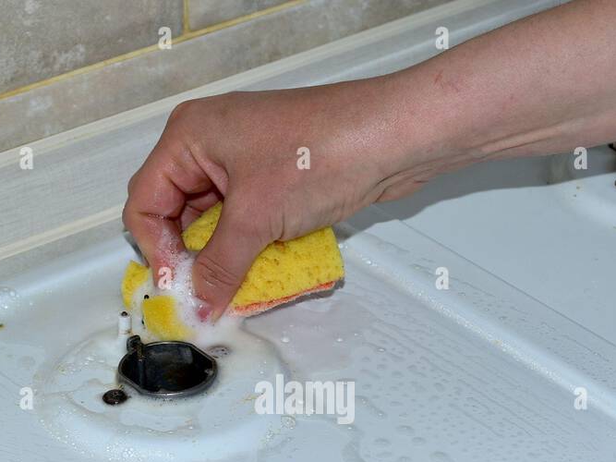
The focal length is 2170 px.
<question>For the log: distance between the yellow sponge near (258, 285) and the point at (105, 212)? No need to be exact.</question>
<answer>approximately 5 in</answer>
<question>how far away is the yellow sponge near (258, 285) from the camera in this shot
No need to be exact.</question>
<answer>approximately 36 in</answer>
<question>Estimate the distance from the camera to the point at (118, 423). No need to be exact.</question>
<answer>approximately 34 in</answer>
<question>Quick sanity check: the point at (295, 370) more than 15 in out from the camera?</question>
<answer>yes</answer>
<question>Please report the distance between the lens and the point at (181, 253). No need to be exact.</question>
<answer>approximately 36 in</answer>
